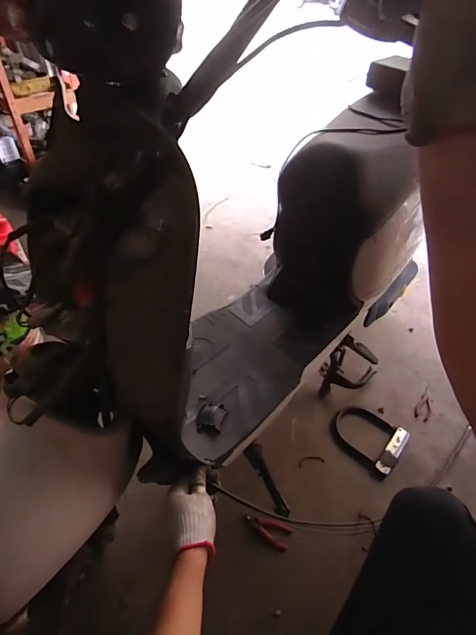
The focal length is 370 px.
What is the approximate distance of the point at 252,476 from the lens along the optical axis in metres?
1.004

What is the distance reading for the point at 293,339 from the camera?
2.981 feet

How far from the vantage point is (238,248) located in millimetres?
1927

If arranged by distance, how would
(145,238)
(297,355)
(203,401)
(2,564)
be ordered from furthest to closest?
(297,355) → (203,401) → (2,564) → (145,238)

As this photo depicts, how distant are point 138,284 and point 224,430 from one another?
0.475 meters

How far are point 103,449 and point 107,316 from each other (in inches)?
8.74

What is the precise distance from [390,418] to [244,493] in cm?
55.8

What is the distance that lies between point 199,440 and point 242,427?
0.091 m

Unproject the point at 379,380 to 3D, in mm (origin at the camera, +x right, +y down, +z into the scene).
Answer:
(487, 217, 1278)

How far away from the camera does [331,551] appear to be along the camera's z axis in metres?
0.884

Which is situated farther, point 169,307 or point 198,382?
point 198,382

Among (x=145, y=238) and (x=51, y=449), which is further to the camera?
(x=51, y=449)

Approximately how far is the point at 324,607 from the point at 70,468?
2.223 ft

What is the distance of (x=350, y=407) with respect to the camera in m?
1.240

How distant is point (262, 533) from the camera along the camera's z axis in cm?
93.2

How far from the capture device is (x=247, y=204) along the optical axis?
93.39 inches

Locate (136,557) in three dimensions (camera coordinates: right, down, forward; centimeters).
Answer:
(-23.9, 56.6, 87.7)

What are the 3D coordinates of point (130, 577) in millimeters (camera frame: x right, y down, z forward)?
(-250, 607, 867)

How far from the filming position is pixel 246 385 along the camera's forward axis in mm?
832

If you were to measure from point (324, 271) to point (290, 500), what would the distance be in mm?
649

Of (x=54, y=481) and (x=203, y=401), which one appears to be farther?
(x=203, y=401)

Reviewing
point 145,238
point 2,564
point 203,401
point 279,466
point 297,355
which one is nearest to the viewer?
point 145,238

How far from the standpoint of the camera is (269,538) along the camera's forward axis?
3.019 feet
